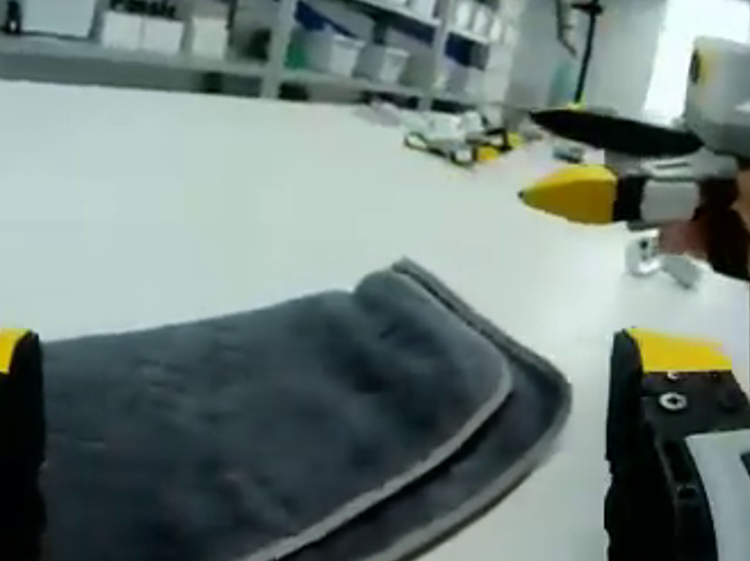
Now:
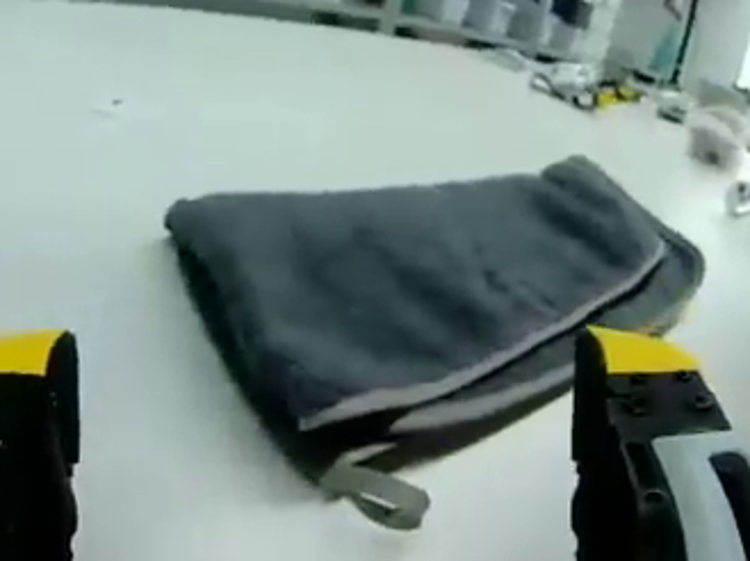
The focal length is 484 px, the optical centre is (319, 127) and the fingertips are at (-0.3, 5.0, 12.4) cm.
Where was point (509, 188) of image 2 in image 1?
[294, 322]
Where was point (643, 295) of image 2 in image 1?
[469, 460]
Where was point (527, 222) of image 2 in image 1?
[303, 375]
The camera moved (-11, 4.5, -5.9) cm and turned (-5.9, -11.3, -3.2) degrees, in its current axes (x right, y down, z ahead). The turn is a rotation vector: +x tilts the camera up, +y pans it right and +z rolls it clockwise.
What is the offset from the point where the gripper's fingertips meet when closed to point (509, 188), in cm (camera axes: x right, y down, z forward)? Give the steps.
In image 1: (294, 322)
Lens distortion: too large to triangulate
Estimated depth ~ 35.0 cm
Right of the camera ~ 14.6 cm
Down from the camera ~ 4.7 cm
From the fingertips = (right, down, depth) - fingertips = (14.6, 4.7, 35.0) - (-0.3, 5.0, 12.4) = (14.9, -0.3, 22.6) cm
Between the fingers? no
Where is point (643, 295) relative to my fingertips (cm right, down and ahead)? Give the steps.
In image 1: (469, 460)
Lens distortion: too large to triangulate
Estimated depth ~ 25.8 cm
Right of the camera ~ 21.9 cm
Down from the camera ~ 11.4 cm
From the fingertips = (right, down, depth) - fingertips = (21.9, 11.4, 25.8) - (-0.3, 5.0, 12.4) = (22.2, 6.4, 13.4) cm
Between the fingers? no
